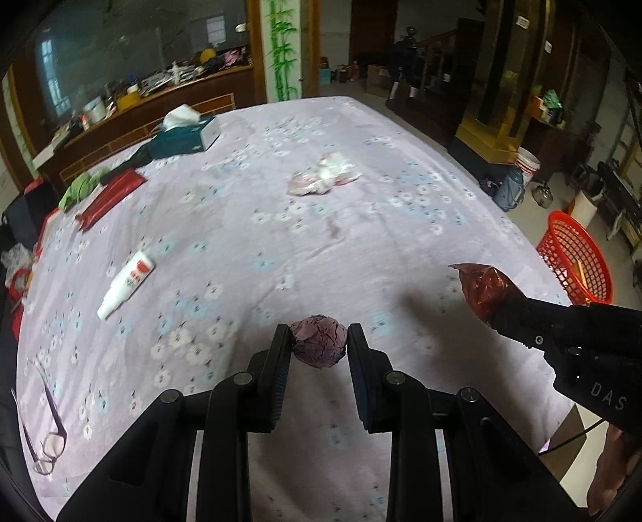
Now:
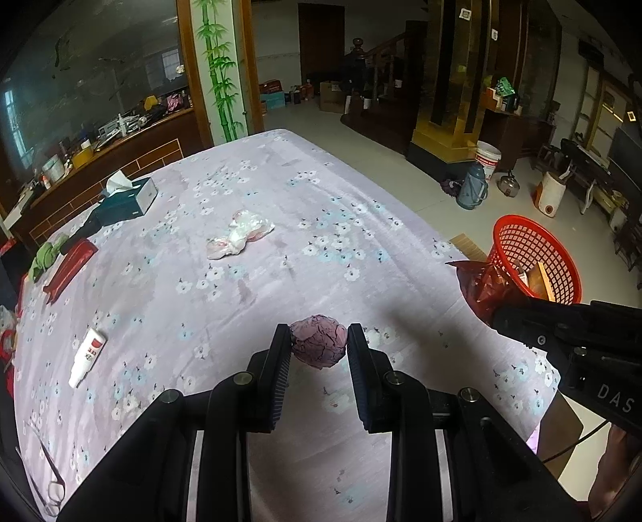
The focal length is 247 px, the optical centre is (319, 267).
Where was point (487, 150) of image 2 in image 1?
[527, 157]
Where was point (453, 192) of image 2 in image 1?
[490, 192]
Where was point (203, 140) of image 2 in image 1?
[257, 99]
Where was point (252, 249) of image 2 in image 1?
[337, 192]
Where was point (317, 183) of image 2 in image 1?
[393, 147]
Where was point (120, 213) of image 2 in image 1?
[178, 146]
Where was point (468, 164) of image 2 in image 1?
[508, 167]
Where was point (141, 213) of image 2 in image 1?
[203, 149]
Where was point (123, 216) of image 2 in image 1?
[181, 150]
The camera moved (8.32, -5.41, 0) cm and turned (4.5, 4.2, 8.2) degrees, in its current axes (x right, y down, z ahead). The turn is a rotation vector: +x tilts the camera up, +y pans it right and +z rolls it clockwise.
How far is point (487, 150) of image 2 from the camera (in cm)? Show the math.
Match in image 1: (527, 157)
Lens distortion: too large to triangulate
Depth ≈ 173.2 cm
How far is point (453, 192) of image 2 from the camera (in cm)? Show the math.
Match in image 1: (490, 192)
Lens distortion: too large to triangulate
Depth ≈ 174.4 cm
